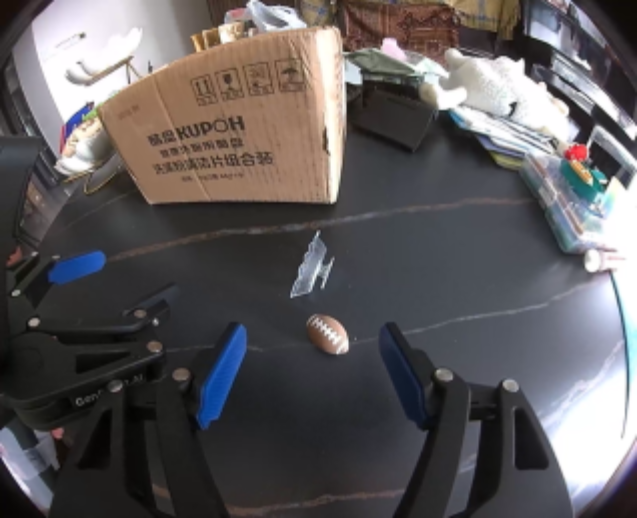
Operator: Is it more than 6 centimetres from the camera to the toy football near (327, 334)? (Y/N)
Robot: Y
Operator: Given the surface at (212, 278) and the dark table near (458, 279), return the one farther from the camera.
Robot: The surface at (212, 278)
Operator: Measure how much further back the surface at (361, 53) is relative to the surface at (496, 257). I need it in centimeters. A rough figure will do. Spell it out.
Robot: Eleven centimetres
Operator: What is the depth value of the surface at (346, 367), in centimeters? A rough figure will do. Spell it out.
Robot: Fifteen centimetres
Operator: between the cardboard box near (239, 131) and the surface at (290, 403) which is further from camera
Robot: The cardboard box near (239, 131)
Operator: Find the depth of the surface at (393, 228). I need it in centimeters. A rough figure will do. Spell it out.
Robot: Twenty centimetres
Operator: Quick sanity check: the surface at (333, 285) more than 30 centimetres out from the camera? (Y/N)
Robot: N
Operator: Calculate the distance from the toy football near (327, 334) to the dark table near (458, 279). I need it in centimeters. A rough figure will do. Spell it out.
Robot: Eleven centimetres
